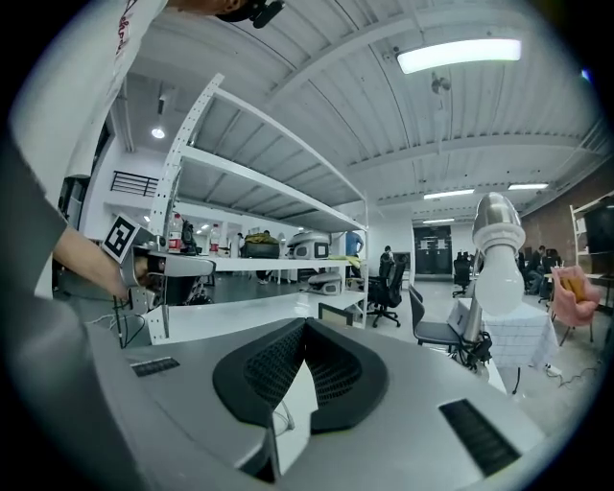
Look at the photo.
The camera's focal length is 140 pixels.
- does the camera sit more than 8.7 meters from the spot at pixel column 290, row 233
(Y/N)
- N
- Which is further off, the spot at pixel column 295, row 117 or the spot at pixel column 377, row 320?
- The spot at pixel column 377, row 320
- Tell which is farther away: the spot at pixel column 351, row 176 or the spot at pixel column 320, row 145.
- The spot at pixel column 351, row 176
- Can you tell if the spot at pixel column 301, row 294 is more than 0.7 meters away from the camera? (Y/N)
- Y
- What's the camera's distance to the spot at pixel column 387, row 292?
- Approximately 2.01 meters
